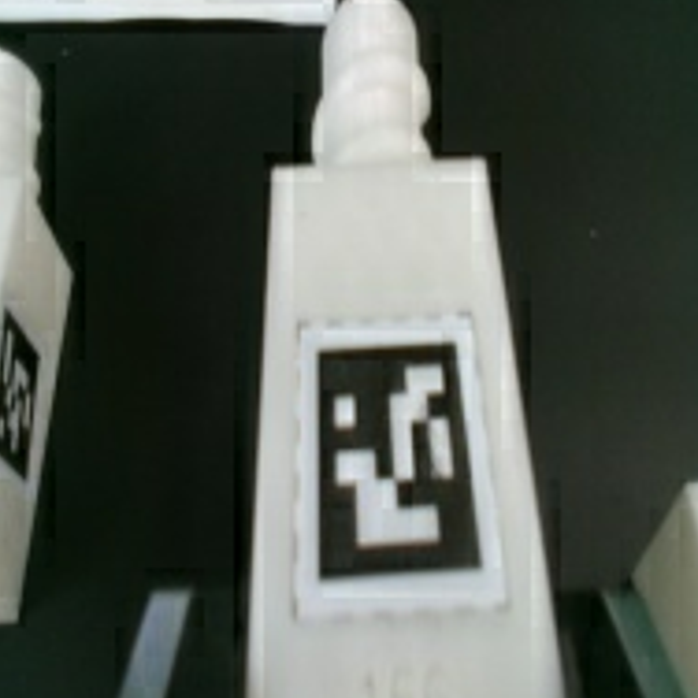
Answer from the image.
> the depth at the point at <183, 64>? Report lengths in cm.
21.7
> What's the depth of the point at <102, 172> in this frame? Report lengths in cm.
19.7
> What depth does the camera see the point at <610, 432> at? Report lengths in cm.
17.1
